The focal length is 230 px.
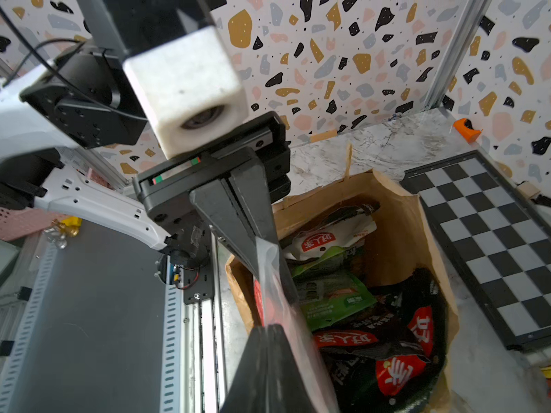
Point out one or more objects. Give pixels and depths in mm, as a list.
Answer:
- chessboard (515, 250): 448 mm
- black-red packet (389, 357): 238 mm

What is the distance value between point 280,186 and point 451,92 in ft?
2.455

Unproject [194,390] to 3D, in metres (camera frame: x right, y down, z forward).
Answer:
(-0.152, 0.319, 0.427)

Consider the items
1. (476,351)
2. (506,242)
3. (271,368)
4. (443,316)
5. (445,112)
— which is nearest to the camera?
(271,368)

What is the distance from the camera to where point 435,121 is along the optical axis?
2.216 feet

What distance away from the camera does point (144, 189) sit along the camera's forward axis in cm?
13.3

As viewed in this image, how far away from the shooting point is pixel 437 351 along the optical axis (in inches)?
9.17

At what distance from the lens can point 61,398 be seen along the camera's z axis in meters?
0.452

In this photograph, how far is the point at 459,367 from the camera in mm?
407

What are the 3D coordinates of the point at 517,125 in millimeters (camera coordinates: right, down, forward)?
(542, -170, 539)

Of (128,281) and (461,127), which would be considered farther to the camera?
(461,127)

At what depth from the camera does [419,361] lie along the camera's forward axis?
0.776 ft

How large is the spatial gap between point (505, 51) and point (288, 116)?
49.6 centimetres

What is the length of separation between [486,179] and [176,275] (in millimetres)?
727

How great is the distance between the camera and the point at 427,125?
672mm

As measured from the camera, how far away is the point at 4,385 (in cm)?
47.8

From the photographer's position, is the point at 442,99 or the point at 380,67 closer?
the point at 380,67

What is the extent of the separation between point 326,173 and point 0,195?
0.612 metres
